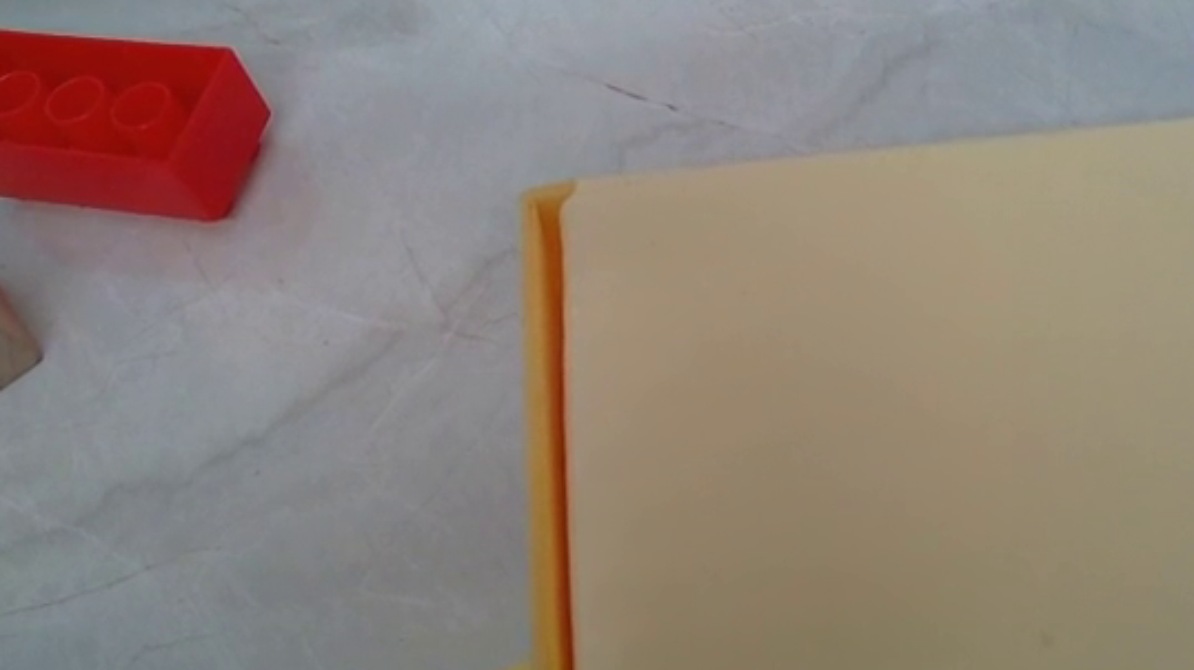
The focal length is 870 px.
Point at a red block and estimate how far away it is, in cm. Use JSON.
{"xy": [116, 125], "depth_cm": 17.7}
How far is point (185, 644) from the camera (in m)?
0.149
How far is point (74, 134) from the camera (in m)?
0.178
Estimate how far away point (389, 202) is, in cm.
18.8
